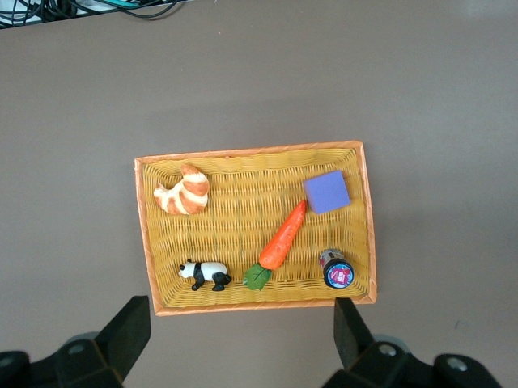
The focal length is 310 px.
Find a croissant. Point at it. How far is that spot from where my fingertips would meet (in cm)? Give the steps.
Where the fingertips would meet: at (241, 315), depth ≈ 16.4 cm
Croissant: at (188, 197), depth ≈ 55.6 cm
Ahead = object depth - fingertip depth = 55.6 - 16.4 = 39.2 cm
Right of the fingertips ≈ -12.0 cm
Down from the fingertips ≈ -6.2 cm
Total distance = √(ahead² + right² + down²) = √(39.2² + (-12.0)² + (-6.2)²) = 41.5 cm
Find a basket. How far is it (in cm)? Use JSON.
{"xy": [256, 182], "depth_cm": 59.9}
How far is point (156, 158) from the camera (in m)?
0.54
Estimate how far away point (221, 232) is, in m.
0.61
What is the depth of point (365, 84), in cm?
58.5
